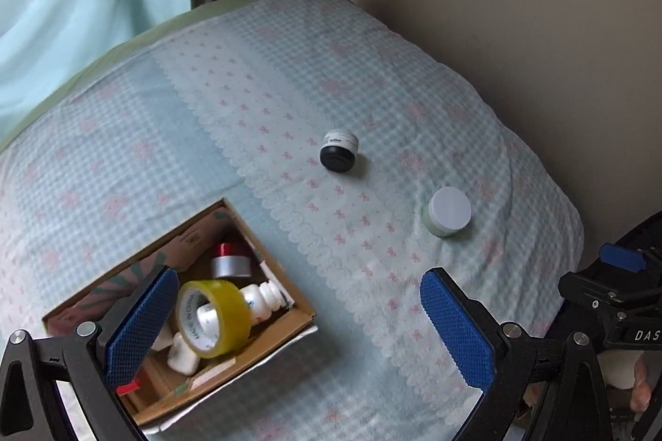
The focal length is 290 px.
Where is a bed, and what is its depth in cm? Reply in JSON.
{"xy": [300, 391], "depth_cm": 31.0}
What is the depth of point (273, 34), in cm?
57.0
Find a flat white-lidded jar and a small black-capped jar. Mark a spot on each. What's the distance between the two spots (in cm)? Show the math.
Flat white-lidded jar: pixel (448, 211), depth ≈ 38.6 cm
Small black-capped jar: pixel (338, 149), depth ≈ 40.8 cm
Gap in the image plane ≈ 18.7 cm
Depth gap = 40.8 - 38.6 = 2.2 cm
Total distance = sqrt(gap in the image plane^2 + depth gap^2) = sqrt(18.7^2 + 2.2^2) = 18.8 cm
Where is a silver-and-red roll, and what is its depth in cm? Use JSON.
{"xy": [231, 263], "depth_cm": 33.4}
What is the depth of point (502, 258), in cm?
38.3
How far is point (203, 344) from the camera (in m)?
0.30
